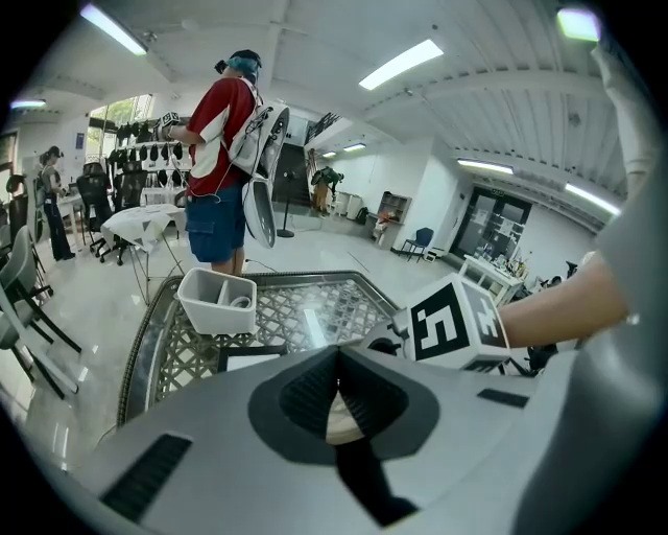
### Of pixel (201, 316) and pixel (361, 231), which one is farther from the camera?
Pixel (361, 231)

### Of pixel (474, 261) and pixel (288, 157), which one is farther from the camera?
Pixel (288, 157)

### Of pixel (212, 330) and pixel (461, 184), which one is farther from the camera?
Pixel (461, 184)

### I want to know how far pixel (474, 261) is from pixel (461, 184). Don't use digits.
Three hundred forty-five centimetres

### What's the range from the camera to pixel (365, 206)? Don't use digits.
Four hundred twenty-seven centimetres

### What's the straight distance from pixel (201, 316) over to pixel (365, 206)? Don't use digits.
Four hundred sixty centimetres

